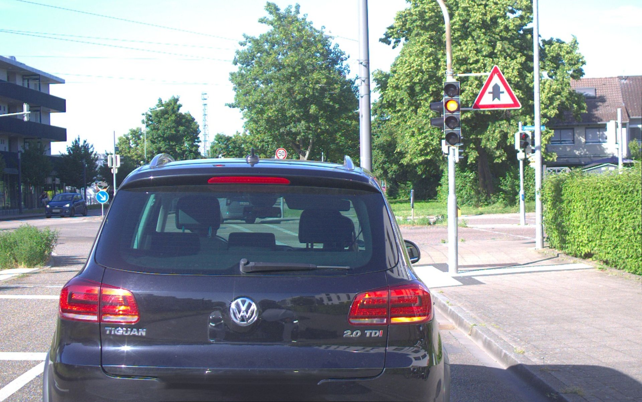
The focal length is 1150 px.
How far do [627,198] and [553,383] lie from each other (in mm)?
9709

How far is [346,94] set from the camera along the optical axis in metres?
66.9

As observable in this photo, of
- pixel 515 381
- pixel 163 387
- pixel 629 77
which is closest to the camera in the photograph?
pixel 163 387

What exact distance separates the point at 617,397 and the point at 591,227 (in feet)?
42.2

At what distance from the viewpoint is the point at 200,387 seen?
459 centimetres

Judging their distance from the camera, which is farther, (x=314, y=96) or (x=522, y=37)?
(x=314, y=96)

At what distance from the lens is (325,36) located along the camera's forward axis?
6645 centimetres

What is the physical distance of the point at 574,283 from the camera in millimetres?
16792

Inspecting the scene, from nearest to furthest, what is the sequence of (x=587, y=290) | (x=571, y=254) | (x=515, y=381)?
(x=515, y=381) → (x=587, y=290) → (x=571, y=254)

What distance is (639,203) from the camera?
56.0 ft

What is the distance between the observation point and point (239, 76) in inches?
2764

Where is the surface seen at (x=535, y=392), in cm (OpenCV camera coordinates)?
(169, 151, 895)

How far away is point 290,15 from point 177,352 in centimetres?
6427

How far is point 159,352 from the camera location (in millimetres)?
4645

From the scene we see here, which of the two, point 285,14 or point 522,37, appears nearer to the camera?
point 522,37

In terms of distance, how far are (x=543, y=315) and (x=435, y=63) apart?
36431 millimetres

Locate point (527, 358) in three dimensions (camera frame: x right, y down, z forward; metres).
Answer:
(1.77, 1.36, 9.76)

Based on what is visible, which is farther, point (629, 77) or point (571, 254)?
point (629, 77)

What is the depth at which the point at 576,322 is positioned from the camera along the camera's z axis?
12.1 m

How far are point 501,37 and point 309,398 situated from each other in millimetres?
47411

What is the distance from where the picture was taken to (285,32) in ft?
225

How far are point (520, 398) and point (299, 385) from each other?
4.32 meters

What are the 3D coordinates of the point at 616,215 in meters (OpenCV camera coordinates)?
(4.83, 0.30, 18.61)
